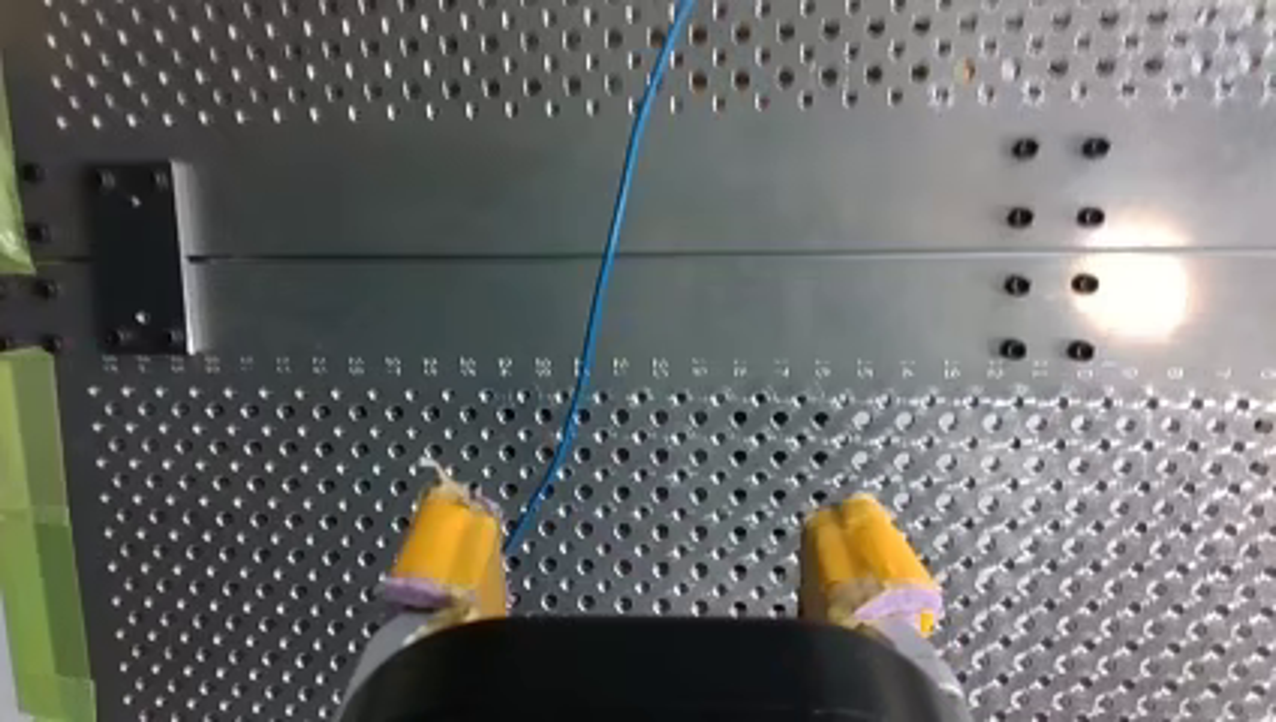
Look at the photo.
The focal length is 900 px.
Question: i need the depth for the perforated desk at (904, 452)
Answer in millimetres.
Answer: 443 mm

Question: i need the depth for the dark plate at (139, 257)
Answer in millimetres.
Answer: 474 mm

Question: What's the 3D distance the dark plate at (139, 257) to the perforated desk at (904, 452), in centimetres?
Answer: 40.3 cm

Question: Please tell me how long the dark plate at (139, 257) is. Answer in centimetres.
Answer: 9.7 cm

